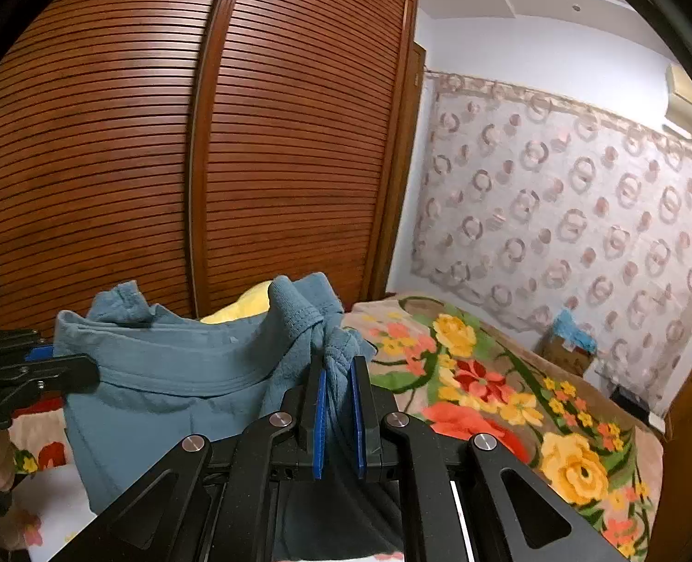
the cardboard box at (568, 347) distance to camera - 123.1cm
distance camera to the slatted wooden wardrobe at (200, 162) - 59.4cm
Euclidean distance the floral blanket at (500, 393) to the slatted wooden wardrobe at (200, 162) - 103.5cm
depth of the floral blanket at (500, 393) - 78.3cm
pixel (470, 287) depth value - 187.9cm
